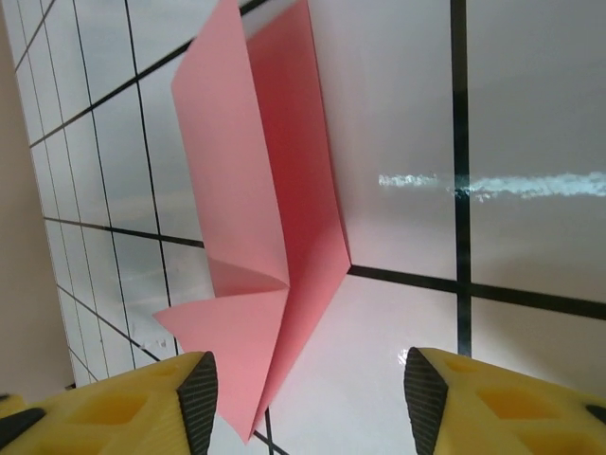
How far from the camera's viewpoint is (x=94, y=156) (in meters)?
0.32

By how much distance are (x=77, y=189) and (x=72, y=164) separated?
0.082 ft

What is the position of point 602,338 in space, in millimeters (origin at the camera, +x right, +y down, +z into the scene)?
(66, 24, 81)

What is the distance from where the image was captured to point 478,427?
0.06 m

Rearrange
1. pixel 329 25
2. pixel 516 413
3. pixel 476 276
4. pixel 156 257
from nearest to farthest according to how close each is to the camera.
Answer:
pixel 516 413 → pixel 476 276 → pixel 329 25 → pixel 156 257

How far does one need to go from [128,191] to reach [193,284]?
10.3cm

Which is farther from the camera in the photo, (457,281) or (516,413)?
(457,281)

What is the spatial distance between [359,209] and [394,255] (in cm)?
1.9

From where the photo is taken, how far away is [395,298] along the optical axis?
119 mm

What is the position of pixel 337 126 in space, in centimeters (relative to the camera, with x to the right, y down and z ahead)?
(1.2, -3.5, 12.4)

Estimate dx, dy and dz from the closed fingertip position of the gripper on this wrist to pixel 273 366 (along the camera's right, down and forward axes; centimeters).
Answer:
(-1.5, 2.6, 7.4)

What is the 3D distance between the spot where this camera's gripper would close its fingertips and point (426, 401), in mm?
28

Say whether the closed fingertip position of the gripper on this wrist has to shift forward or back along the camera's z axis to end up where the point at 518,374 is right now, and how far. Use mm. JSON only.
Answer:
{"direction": "back", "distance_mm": 20}

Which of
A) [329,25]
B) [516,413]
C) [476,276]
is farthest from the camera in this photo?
[329,25]

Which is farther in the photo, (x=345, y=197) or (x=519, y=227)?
(x=345, y=197)

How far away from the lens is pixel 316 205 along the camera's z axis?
0.443 feet

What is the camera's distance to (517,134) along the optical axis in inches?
3.40

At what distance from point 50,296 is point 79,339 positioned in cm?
18.2

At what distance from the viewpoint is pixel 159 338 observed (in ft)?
0.92

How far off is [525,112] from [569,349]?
0.06m

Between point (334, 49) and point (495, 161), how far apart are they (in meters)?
0.06

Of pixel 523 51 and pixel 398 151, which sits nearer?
pixel 523 51

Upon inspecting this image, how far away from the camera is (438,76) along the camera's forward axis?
9.7 cm

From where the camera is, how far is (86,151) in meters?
0.33

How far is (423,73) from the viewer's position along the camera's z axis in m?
0.10

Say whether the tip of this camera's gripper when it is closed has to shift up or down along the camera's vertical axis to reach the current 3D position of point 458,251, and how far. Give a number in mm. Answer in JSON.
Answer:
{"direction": "up", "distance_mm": 29}

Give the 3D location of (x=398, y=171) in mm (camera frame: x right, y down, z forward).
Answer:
(28, -18, 111)
